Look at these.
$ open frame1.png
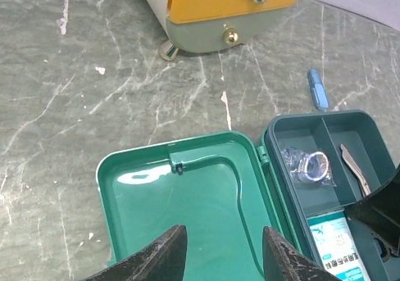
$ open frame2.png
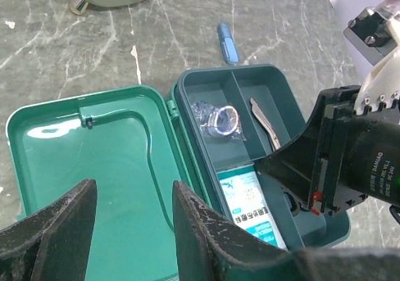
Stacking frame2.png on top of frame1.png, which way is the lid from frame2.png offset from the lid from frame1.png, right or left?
left
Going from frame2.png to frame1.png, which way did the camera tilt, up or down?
up
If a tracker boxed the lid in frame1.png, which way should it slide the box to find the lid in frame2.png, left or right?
left
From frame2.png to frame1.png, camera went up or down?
up
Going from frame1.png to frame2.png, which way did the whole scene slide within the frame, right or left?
left
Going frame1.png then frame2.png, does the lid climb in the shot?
yes
